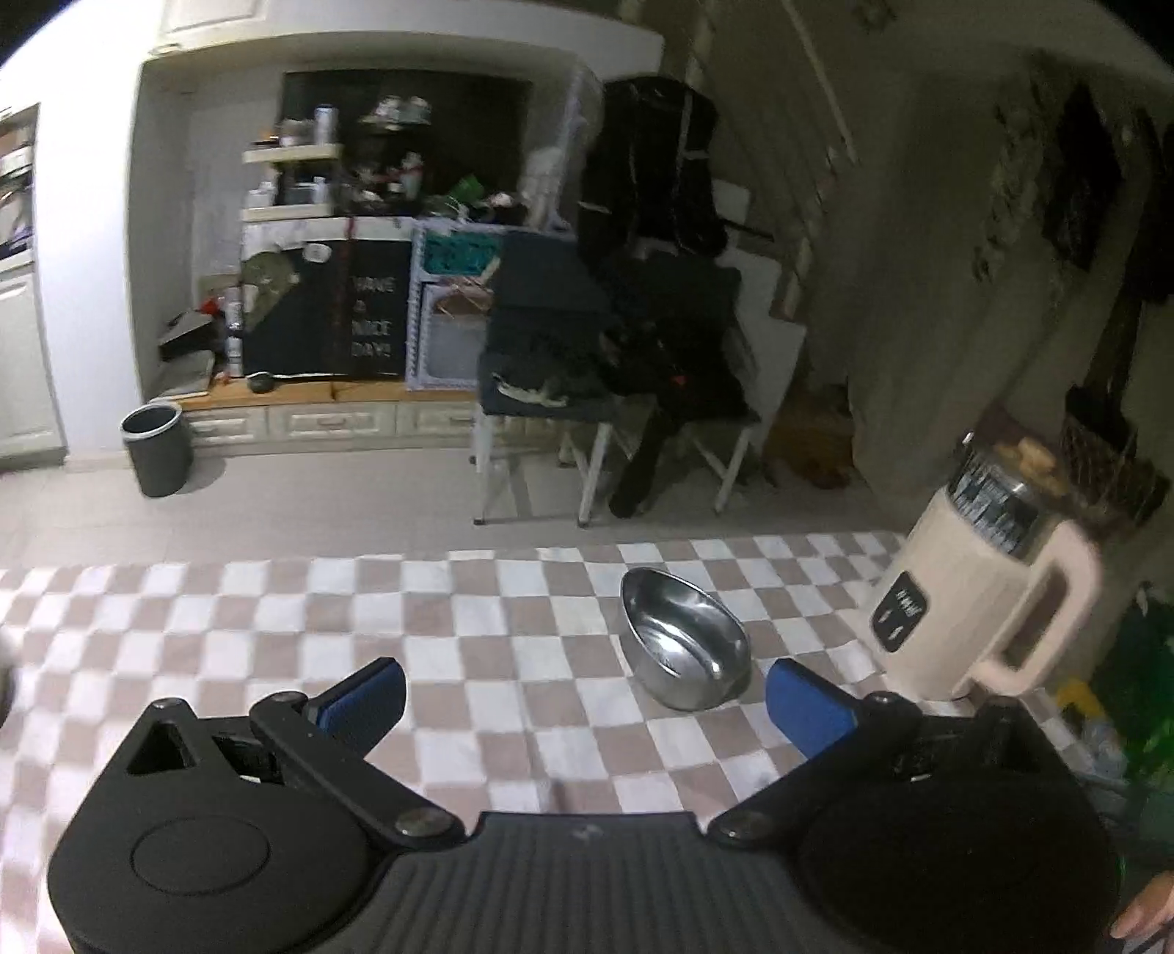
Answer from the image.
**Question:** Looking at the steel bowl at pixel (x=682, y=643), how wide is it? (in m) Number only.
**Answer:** 0.092

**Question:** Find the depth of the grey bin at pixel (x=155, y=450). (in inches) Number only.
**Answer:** 54.5

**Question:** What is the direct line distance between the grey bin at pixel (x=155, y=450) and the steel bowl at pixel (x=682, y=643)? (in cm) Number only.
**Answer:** 182.8

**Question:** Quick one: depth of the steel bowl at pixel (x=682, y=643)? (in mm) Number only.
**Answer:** 397

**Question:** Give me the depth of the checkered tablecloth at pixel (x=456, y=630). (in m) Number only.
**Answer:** 0.392

